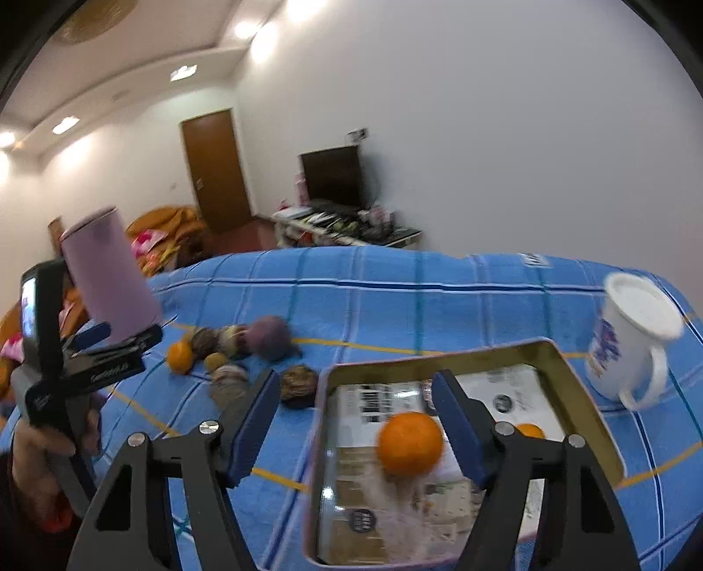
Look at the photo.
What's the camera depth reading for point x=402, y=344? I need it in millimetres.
283
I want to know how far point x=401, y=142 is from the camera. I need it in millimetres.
1355
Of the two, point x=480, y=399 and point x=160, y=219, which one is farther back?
point x=160, y=219
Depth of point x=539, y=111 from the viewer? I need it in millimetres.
678
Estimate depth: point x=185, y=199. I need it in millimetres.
3401
